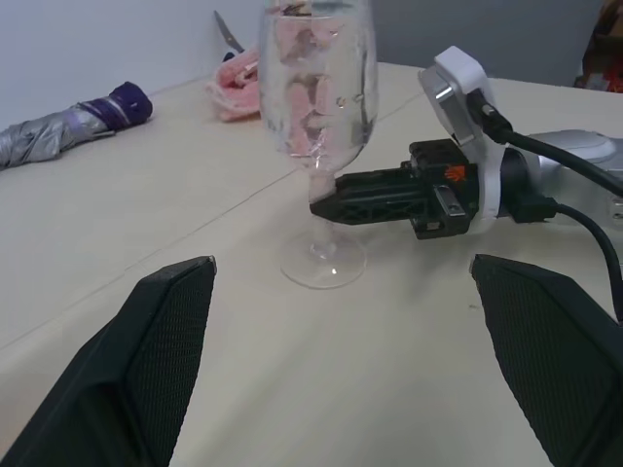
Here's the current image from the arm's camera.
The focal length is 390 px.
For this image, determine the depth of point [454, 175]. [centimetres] 22.6
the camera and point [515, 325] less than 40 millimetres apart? No.
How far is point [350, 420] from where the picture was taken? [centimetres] 19.4
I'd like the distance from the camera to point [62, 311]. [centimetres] 26.4
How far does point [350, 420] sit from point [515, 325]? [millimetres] 136
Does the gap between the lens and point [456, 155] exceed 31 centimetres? No.
